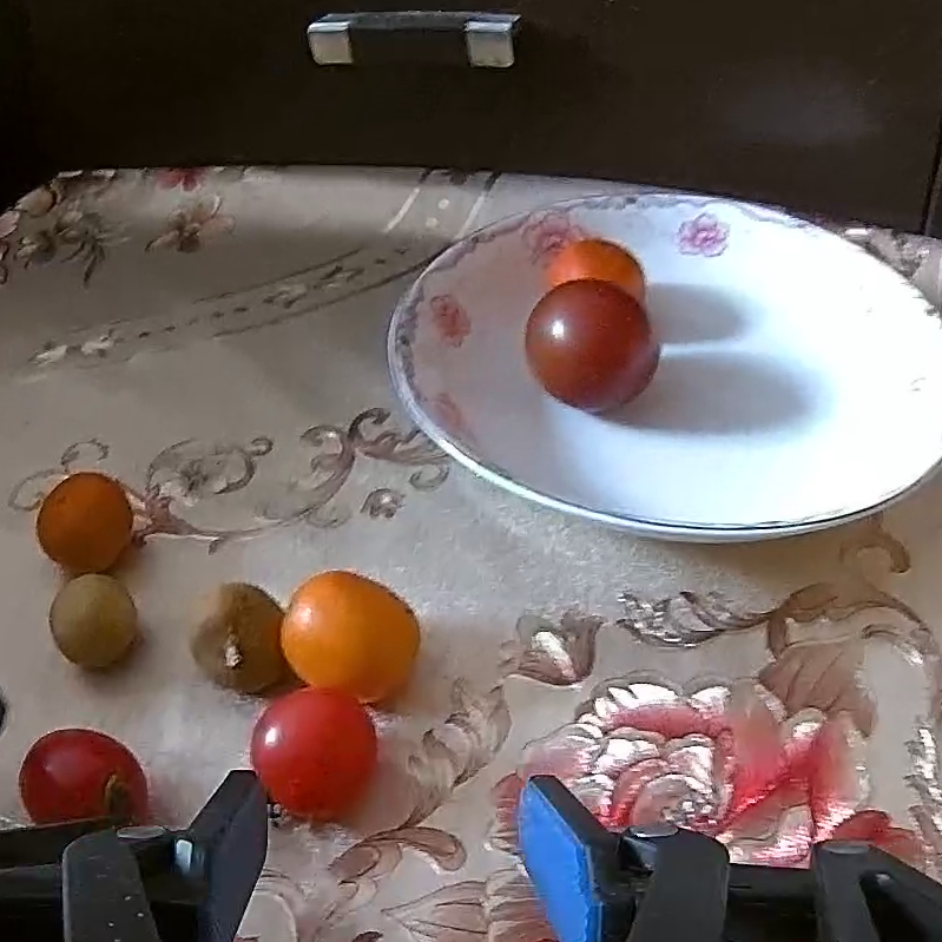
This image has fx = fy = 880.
To widen the gap between the dark red round fruit at [593, 354] and the brown fruit at [239, 631] by nudging only the brown fruit at [239, 631], which side of the brown fruit at [239, 631] do you touch, right or left, in the camera's view?
=> right
When swapping the brown fruit at [239, 631] and the dark red round fruit at [593, 354], which object travels toward the right of the frame: the brown fruit at [239, 631] or the dark red round fruit at [593, 354]?
=> the brown fruit
If you scatter-plot the objects' pixel coordinates on matplotlib's default y-up axes without inverting them, which of the dark red round fruit at [593, 354] or the brown fruit at [239, 631] is plotted higher?
=> the brown fruit
Suppose a robot drags the white flowered plate at [809, 386] a little to the left. Relative to the image, is that away from the centre or toward the centre?
=> toward the centre
Suppose the photo fades out column by column, beginning on the left. Is the white flowered plate at [809, 386] gone before the middle of the picture?
=> no
